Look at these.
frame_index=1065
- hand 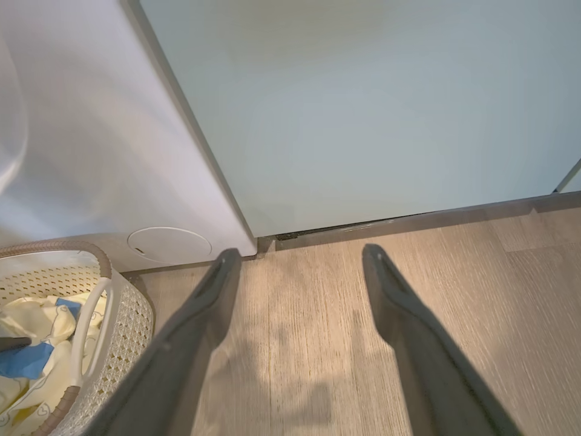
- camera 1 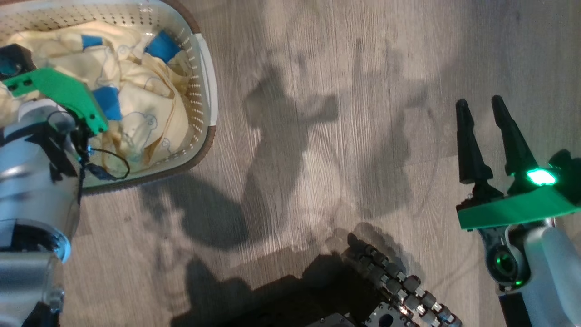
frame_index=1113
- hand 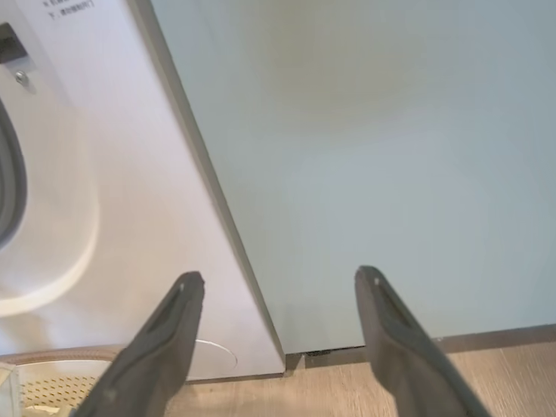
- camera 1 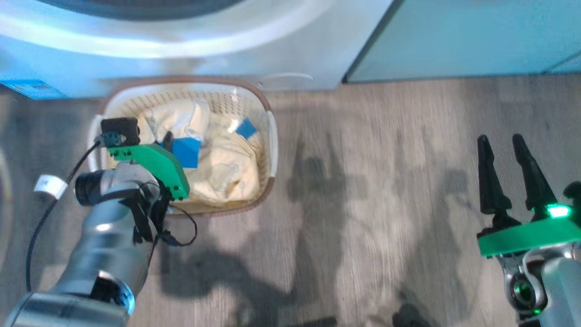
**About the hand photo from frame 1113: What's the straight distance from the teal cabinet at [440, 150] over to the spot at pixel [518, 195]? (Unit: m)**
Best guess: 0.088 m.

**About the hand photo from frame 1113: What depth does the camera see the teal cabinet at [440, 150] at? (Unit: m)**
About 0.273 m.

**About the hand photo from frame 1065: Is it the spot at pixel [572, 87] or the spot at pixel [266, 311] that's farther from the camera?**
the spot at pixel [266, 311]

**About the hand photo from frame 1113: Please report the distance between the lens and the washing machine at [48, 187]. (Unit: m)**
Maybe 0.316 m.

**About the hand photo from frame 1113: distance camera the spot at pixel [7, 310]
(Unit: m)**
Roughly 0.415 m.

